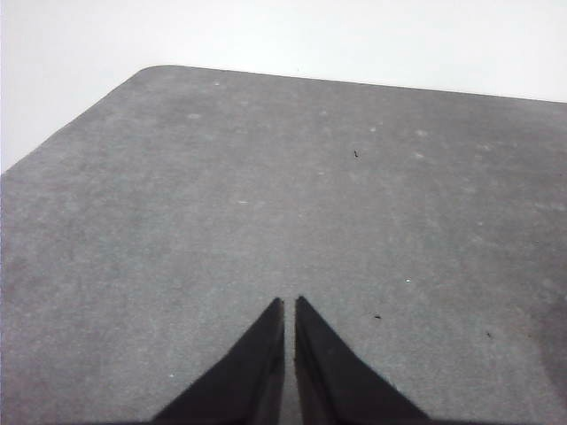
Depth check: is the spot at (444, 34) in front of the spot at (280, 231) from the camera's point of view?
No
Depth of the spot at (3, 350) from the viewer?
23.1 cm
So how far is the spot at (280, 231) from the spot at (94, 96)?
57.5 cm
